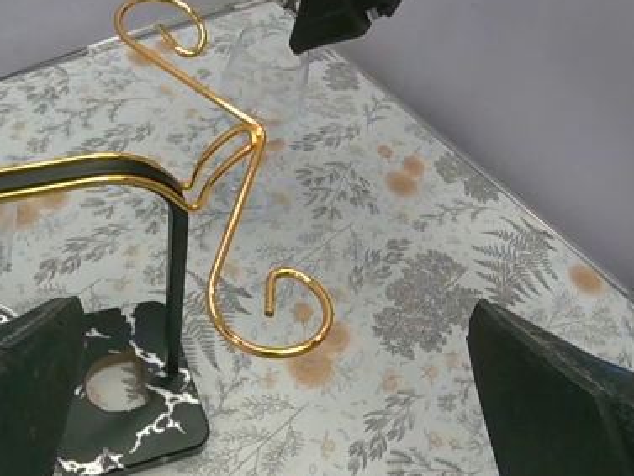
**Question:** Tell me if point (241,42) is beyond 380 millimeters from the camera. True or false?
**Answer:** True.

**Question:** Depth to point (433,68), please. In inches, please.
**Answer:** Point (433,68) has a depth from the camera of 34.7 inches.

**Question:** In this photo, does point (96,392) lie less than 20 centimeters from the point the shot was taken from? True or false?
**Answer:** False.

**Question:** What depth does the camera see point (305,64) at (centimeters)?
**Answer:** The camera sees point (305,64) at a depth of 86.5 centimeters.

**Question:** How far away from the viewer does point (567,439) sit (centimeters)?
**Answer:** Relative to the camera, point (567,439) sits at a depth of 10.2 centimeters.

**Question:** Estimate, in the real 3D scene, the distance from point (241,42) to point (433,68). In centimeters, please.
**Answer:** The 3D distance between point (241,42) and point (433,68) comes to 25.8 centimeters.

